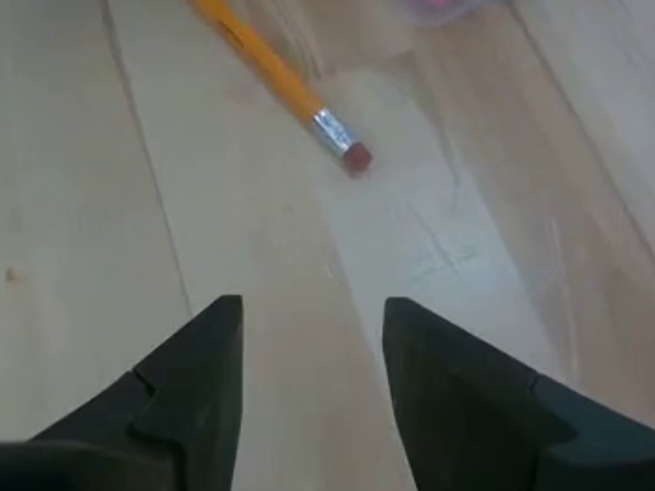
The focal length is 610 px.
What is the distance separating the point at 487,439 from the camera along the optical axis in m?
0.07

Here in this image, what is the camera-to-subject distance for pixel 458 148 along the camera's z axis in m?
0.18

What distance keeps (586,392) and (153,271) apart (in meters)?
0.12

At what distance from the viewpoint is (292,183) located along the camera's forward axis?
0.18 m

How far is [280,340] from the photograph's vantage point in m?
0.17

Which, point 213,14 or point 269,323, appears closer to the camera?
point 269,323

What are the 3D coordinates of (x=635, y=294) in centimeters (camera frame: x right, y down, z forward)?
(8.0, 1.2, 16.9)

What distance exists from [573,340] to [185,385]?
124 millimetres

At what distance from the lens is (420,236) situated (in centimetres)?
17.4

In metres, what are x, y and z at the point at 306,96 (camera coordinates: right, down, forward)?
(-0.007, -0.045, 0.183)

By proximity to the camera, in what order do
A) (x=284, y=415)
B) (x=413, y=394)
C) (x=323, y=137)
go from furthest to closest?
(x=323, y=137), (x=284, y=415), (x=413, y=394)

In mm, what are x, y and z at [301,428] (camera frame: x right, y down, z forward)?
(-7, 47, 160)

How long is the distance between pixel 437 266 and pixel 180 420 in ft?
0.39

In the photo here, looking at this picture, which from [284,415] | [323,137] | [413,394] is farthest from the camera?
[323,137]

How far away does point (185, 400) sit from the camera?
0.07 m

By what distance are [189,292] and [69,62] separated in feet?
0.29

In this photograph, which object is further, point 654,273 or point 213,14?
point 213,14

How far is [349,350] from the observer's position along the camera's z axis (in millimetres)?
165

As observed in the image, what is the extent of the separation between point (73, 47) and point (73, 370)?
0.348ft

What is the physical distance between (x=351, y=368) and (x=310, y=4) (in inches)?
4.56

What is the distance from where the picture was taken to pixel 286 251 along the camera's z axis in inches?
6.80

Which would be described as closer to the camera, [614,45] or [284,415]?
[284,415]

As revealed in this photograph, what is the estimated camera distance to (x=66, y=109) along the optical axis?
0.19m
